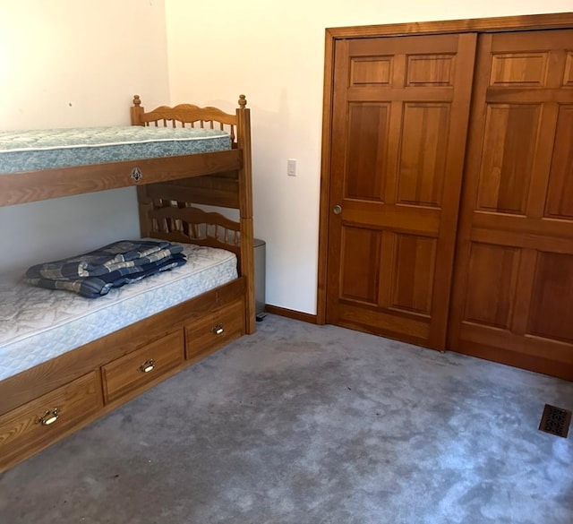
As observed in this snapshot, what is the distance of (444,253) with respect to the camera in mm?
3111

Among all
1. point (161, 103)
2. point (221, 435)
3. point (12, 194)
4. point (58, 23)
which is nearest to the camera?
point (12, 194)

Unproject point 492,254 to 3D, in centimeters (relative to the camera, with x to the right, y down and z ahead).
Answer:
(118, -4, 301)

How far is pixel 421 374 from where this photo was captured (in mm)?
3004

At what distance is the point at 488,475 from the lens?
2182 millimetres

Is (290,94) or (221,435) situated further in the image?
(290,94)

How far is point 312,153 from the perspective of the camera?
338 cm

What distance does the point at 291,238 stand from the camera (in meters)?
3.62

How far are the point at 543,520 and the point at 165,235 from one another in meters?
2.69

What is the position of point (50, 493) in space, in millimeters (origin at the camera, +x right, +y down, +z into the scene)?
(-920, 901, 2057)

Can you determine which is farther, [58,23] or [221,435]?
[58,23]

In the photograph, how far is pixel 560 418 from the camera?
8.46ft

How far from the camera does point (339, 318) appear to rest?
362 centimetres

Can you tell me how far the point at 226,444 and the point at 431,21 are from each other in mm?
2397

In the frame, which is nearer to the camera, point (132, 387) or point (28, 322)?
point (28, 322)

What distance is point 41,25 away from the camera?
9.45 feet

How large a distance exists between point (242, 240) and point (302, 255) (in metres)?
0.51

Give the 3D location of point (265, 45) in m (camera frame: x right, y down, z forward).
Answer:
(-0.13, -1.38, 3.36)

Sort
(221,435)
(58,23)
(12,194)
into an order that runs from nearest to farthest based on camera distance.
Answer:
(12,194)
(221,435)
(58,23)

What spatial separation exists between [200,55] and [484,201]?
2.11 metres

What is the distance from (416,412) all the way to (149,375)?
54.9 inches

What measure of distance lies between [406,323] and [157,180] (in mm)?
1782

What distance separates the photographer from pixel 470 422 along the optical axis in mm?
2549
